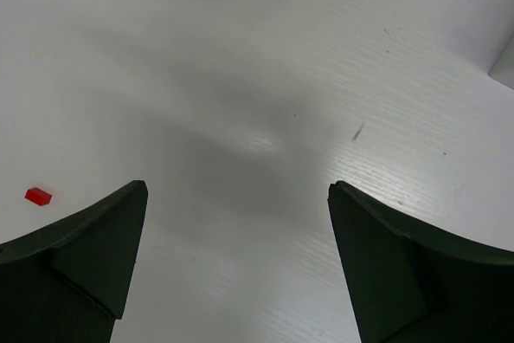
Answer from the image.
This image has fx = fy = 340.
Moving sideways, through which edge could the tiny red brick at 35,195 leave the frame after the shorter trip: left or right?
=> left
After mirroring the image left-to-right, on which side of the gripper, right or left, would the tiny red brick at 35,195 sit?
=> right
